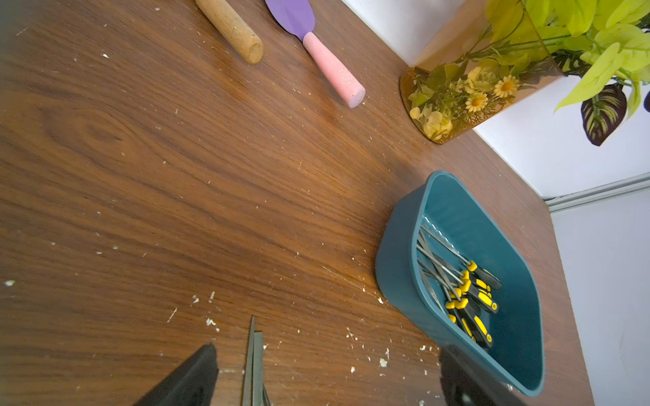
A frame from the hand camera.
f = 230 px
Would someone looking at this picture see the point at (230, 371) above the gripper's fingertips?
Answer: No.
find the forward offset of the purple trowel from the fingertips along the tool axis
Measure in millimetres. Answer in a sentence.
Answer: Along the gripper's pointing direction, the purple trowel lies ahead of the fingertips by 311 millimeters.
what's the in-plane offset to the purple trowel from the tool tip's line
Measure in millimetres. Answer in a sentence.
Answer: To line the gripper up with the purple trowel, it should move 43 millimeters left and 178 millimeters up.
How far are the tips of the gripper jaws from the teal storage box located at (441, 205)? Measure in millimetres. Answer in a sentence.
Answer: From the fingertips, the distance to the teal storage box comes to 281 millimeters.
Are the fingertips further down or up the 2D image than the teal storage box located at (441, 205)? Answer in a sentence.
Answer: In the 2D image, the fingertips appear further down.
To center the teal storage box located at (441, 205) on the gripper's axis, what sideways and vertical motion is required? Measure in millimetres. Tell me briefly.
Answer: The gripper should go 160 millimeters right and 37 millimeters down.
